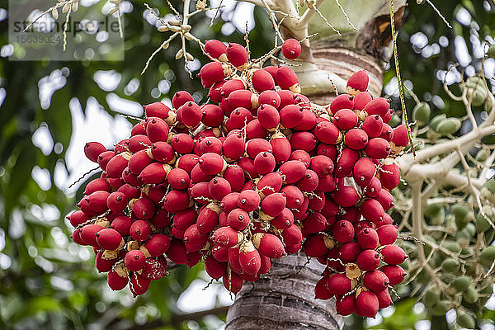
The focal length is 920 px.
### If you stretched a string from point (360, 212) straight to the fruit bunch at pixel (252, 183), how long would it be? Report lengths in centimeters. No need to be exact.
15

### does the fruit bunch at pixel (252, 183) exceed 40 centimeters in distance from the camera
Yes

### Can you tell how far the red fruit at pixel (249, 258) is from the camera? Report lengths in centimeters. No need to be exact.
91

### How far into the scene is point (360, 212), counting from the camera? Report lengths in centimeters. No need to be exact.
103

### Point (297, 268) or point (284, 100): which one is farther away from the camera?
point (297, 268)

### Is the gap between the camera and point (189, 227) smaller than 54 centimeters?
No

